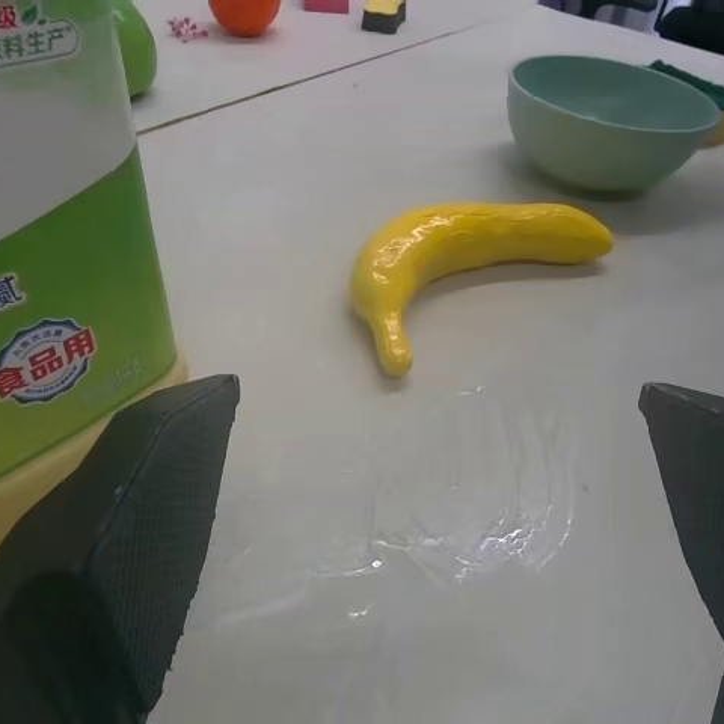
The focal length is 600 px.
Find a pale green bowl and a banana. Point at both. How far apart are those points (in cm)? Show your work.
Pale green bowl: pixel (560, 113), depth ≈ 32.9 cm
Banana: pixel (433, 242), depth ≈ 26.2 cm
Offset across the image ≈ 11.3 cm
Depth offset = 32.9 − 26.2 = 6.7 cm
Straight-line distance = √(offset across the image² + depth offset²) = √(11.3² + 6.7²) = 13.1 cm
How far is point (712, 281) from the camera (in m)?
0.307
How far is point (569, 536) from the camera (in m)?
0.191
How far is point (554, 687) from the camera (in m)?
0.154
